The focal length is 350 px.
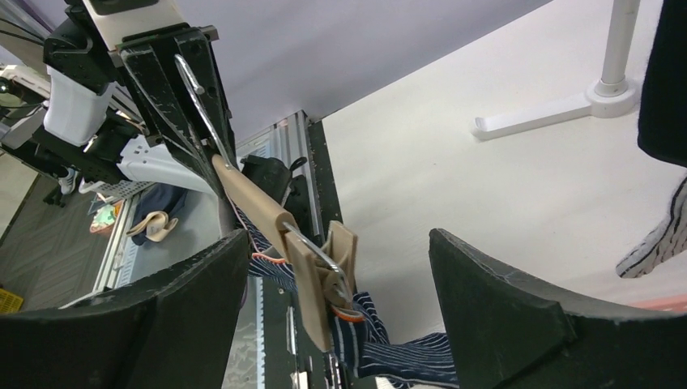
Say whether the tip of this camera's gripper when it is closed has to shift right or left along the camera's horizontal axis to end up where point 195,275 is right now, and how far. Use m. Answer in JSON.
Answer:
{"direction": "left", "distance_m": 0.037}

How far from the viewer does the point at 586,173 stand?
45.2 centimetres

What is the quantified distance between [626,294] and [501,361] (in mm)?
392

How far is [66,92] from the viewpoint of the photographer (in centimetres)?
40.8

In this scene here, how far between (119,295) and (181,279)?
1.5 cm

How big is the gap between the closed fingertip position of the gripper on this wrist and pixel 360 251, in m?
0.404

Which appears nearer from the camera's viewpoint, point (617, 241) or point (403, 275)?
point (617, 241)

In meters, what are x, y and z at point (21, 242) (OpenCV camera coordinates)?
(-2.794, 0.410, 3.031)

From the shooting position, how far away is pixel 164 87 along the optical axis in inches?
10.23

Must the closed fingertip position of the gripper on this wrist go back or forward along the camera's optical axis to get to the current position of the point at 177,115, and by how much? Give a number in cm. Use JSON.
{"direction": "forward", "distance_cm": 11.9}

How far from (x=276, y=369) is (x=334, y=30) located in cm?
62.3

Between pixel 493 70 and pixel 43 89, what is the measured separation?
130.7cm

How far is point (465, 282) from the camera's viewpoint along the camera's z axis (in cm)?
10.3

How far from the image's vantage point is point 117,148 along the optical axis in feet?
1.797

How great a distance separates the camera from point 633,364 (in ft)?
0.159

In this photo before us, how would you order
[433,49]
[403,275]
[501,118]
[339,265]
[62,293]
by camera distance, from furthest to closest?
[62,293] > [433,49] > [501,118] > [403,275] > [339,265]

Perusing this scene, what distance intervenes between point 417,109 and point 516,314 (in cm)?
62.6

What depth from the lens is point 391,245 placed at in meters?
0.526

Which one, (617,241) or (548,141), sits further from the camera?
(548,141)

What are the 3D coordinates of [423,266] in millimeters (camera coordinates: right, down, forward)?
(113, 98, 485)

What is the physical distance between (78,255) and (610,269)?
3.006 m

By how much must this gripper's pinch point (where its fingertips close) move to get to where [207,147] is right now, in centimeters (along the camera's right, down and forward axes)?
(-10.5, -5.5, 13.0)

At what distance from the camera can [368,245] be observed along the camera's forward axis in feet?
1.787

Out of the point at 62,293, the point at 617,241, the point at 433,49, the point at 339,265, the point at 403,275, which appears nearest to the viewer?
the point at 339,265

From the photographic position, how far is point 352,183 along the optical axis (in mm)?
633

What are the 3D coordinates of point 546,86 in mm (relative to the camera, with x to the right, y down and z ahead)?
(327, -175, 555)

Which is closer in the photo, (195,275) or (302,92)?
(195,275)
